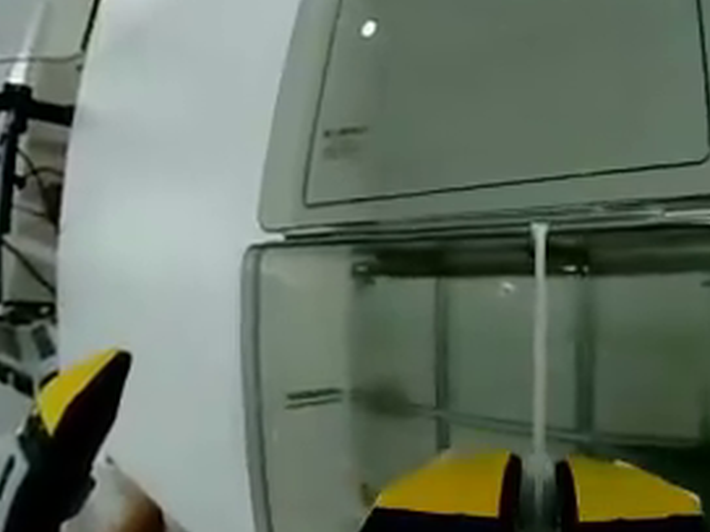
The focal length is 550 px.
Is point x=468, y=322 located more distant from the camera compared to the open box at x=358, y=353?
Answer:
no
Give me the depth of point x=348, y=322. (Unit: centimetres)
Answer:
roughly 22.3 centimetres
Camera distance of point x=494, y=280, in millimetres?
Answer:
roughly 172 millimetres
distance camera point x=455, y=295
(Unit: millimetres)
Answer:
roughly 183 millimetres
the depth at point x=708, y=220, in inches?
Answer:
roughly 3.3 inches
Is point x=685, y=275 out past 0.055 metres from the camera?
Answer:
yes
